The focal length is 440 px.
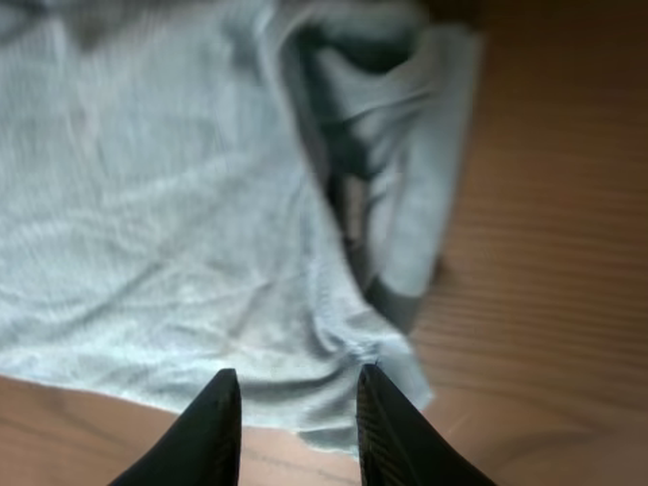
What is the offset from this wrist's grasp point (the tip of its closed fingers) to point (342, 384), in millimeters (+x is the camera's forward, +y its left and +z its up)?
(69, -13, -18)

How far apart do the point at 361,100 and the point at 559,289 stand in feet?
0.359

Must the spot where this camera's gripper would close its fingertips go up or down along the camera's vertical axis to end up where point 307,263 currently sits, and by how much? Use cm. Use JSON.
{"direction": "up", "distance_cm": 2.7}

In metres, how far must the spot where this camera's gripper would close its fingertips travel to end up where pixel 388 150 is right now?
0.086

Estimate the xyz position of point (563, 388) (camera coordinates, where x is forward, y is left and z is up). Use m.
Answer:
(0.195, -0.103, -0.063)

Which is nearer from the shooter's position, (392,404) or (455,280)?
(392,404)

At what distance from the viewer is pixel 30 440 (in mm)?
255

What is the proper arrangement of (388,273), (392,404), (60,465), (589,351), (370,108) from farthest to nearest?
(60,465)
(589,351)
(388,273)
(370,108)
(392,404)

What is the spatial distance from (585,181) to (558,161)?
0.012 metres

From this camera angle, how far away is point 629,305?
0.176m

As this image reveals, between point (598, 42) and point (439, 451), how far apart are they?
0.141 meters

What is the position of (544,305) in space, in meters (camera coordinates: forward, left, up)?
(0.180, -0.088, -0.025)

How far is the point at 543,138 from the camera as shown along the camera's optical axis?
155 millimetres

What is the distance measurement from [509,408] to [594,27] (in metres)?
0.155

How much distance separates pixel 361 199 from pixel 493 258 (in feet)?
0.205

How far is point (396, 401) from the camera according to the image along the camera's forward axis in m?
0.076

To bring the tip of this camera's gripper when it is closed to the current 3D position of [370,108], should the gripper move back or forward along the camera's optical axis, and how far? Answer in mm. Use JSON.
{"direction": "forward", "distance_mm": 44}

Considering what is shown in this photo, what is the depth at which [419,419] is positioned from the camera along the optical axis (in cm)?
7.0

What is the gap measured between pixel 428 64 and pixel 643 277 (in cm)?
11.6

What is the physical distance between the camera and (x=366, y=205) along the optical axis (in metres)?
0.151

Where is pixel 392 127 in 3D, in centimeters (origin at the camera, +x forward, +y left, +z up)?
(14.3, -2.2, 3.7)

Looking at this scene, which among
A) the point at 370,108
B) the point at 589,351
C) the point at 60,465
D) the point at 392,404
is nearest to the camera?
the point at 392,404

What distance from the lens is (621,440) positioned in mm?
202

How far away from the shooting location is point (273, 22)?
0.422 feet

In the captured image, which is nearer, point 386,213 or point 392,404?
point 392,404

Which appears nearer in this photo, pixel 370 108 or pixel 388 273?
pixel 370 108

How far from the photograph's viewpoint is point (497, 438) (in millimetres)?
210
